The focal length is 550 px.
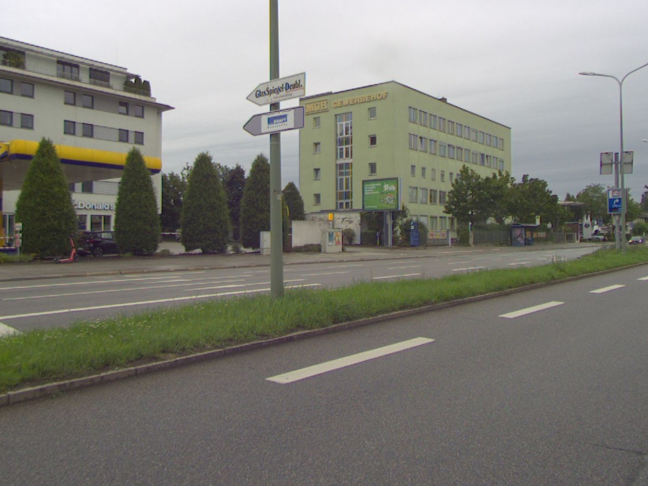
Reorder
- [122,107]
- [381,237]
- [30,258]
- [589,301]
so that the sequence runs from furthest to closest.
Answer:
[122,107] → [381,237] → [30,258] → [589,301]

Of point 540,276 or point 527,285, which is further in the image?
point 540,276

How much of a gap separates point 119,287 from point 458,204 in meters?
53.0

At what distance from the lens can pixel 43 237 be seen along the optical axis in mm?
23410

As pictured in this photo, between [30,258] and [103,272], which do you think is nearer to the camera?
[103,272]

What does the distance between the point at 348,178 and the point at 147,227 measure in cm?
4554

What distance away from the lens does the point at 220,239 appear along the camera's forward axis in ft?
105

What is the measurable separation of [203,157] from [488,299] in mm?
23783

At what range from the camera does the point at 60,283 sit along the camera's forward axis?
47.8ft

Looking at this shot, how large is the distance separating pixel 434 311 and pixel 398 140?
6050 centimetres

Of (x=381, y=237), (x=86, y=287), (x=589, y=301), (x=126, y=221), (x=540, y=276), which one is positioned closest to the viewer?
(x=589, y=301)

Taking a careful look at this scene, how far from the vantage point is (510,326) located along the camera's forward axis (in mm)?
8820

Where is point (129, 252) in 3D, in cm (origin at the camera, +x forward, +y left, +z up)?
(2690, 974, -46)

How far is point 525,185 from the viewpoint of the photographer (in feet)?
246

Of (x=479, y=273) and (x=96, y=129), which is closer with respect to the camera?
(x=479, y=273)

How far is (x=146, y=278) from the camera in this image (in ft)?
53.7

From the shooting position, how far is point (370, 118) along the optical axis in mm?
68769

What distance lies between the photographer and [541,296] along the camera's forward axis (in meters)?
12.4

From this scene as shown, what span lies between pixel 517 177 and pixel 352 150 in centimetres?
2293

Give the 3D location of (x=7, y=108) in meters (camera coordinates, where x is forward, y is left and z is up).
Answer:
(46.71, 28.47, 11.65)

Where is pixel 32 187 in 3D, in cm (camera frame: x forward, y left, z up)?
(2337, 1297, 234)

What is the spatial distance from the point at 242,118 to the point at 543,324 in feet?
18.4

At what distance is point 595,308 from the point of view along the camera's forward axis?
10.9 meters
